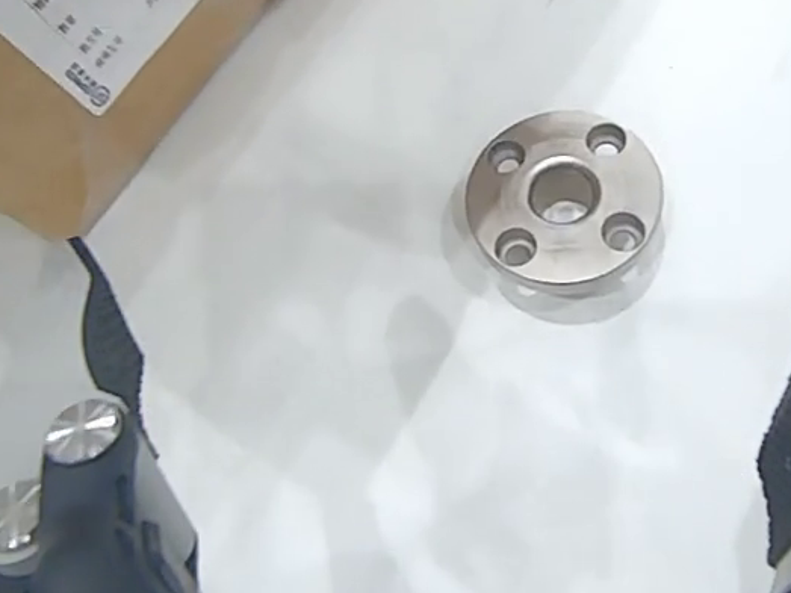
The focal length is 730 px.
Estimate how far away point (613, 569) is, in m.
0.18
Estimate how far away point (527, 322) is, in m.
0.22
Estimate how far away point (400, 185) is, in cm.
24.8
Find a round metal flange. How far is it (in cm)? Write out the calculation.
Pixel: (563, 194)
Endpoints: (470, 231), (658, 168)
Span in pixels = sqrt((658 - 470)**2 + (231 - 168)**2) = 198 px
True span ~ 5.7 cm
Distance = focal length * true span / span in pixels = 730 * 5.7 / 198 = 21.0 cm
